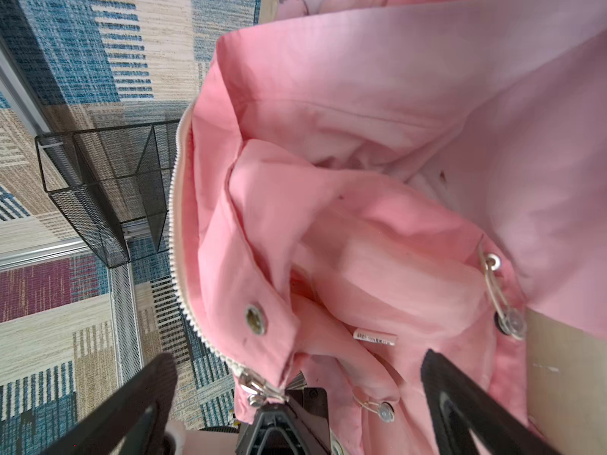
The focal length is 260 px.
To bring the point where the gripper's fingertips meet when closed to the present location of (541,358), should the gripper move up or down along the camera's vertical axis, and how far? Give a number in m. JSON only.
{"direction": "down", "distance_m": 0.037}

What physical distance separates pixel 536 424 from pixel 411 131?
22.6 centimetres

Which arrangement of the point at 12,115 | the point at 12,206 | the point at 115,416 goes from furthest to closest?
the point at 12,206
the point at 12,115
the point at 115,416

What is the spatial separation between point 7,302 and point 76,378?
0.27 metres

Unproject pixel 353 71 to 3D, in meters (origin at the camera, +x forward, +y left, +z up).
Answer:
(0.147, -0.029, 0.084)

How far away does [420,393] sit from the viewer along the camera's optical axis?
26.9cm

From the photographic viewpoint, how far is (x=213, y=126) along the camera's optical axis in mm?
153

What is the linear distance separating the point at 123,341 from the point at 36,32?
60.4cm

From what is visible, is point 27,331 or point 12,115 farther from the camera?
point 27,331

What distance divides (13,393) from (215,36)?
85.8 centimetres

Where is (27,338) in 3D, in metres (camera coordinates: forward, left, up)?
(0.631, 0.688, -0.259)

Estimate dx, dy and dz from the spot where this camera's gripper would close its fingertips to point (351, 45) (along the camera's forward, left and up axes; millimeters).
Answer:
(45, -28, 143)

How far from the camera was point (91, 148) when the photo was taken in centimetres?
51.1

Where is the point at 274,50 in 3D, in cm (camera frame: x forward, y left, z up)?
(15.4, 1.8, 10.0)

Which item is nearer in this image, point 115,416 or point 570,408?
point 115,416

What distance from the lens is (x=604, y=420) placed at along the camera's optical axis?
0.16 metres

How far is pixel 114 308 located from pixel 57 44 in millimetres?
553

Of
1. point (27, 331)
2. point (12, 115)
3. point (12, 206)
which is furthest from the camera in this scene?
point (27, 331)

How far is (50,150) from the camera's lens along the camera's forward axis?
466 mm

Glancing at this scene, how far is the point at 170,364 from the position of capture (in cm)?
9.2

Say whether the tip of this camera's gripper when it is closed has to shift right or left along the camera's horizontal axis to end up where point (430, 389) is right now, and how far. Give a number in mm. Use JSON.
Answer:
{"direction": "right", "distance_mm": 47}

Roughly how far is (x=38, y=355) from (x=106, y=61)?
0.67 metres

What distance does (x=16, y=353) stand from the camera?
2.006 ft

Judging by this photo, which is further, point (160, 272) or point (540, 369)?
point (160, 272)

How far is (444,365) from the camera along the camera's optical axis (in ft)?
0.28

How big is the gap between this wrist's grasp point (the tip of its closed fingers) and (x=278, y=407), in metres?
0.06

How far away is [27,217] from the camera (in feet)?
2.01
